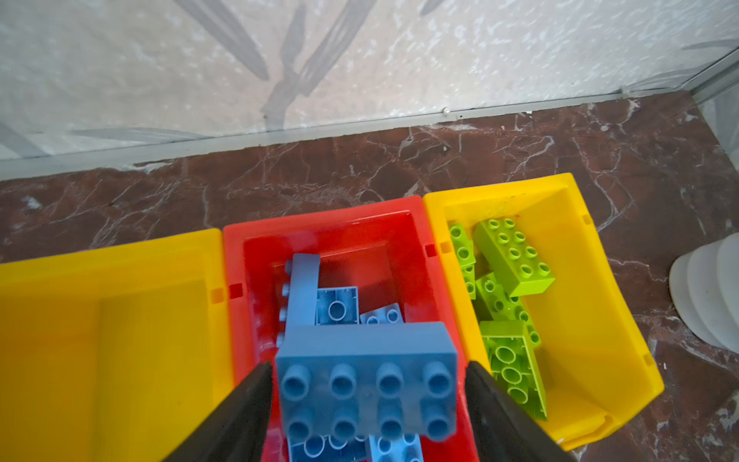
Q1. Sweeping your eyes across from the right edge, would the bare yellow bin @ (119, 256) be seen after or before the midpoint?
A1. After

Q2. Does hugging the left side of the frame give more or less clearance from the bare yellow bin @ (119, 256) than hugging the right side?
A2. Less

